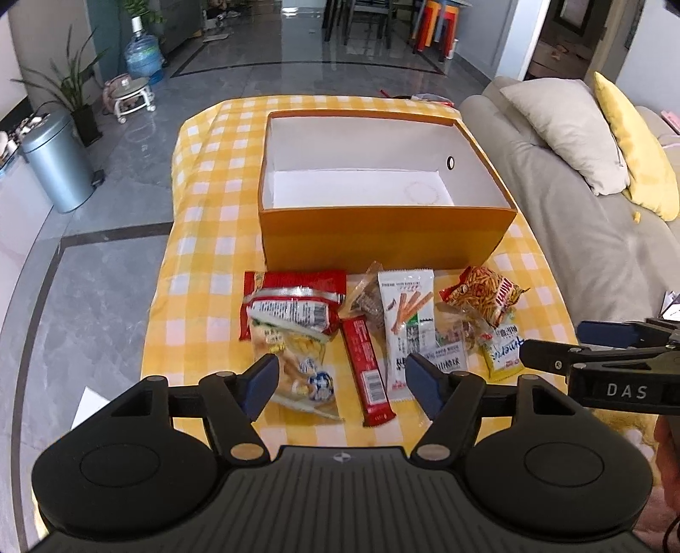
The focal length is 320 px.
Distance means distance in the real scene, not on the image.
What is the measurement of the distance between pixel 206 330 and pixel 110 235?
90.7cm

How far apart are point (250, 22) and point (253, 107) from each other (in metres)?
3.635

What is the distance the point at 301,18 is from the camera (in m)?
2.906

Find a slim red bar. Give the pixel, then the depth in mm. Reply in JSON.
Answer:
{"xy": [367, 374], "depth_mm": 316}

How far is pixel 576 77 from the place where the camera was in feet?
7.221

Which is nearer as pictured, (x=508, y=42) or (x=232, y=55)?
(x=508, y=42)

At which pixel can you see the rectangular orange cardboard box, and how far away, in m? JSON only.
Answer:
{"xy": [383, 238], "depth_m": 0.344}

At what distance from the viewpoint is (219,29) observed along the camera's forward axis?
8.584 ft

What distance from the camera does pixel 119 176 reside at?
1.078 m

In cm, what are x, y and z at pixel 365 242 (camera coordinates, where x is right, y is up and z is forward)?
(2.5, 4.6, 34.6)

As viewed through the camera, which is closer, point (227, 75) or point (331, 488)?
point (331, 488)

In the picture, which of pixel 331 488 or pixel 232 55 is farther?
pixel 232 55

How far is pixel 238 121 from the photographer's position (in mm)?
589

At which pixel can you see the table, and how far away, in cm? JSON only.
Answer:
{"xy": [204, 238], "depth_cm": 40.8}

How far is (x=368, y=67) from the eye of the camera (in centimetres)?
190.2

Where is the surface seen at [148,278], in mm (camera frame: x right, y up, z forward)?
(-583, 17, 827)

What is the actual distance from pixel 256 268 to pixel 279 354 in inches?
6.29

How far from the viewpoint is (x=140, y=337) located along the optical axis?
2.396 ft

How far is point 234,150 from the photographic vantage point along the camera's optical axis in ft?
1.722

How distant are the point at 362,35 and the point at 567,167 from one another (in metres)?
2.876
